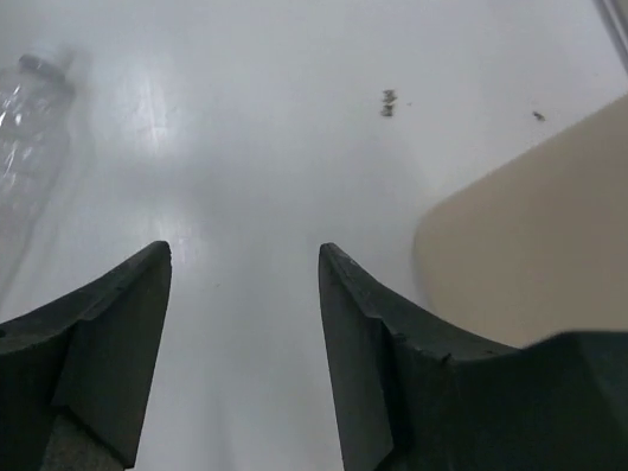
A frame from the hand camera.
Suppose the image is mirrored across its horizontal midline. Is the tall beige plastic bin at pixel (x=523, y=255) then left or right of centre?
right
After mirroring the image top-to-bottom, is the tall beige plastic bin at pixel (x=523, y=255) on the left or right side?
right
